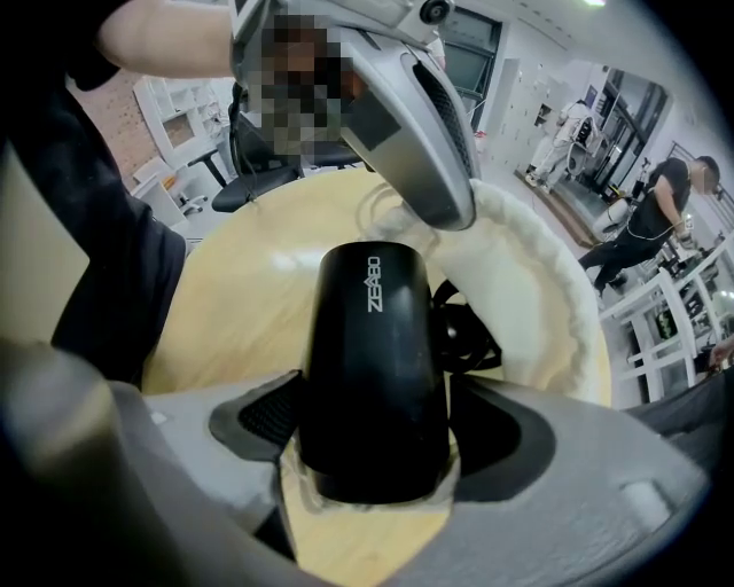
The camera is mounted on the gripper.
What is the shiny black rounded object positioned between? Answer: It is between the two dark-padded jaws of the grey gripper.
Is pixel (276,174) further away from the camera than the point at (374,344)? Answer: yes
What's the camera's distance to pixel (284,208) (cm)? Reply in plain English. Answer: The depth is 23.1 cm.
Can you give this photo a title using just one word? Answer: Workshop
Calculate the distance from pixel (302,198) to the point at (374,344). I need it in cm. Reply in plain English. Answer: Just about 24.5 cm.
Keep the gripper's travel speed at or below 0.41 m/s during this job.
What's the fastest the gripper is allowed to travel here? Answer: The gripper may travel at no more than 0.41 m/s.
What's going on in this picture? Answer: A grey gripper reaches around a glossy black object at a round wooden table, while another grey device is held above it and people stand in the bright room behind.
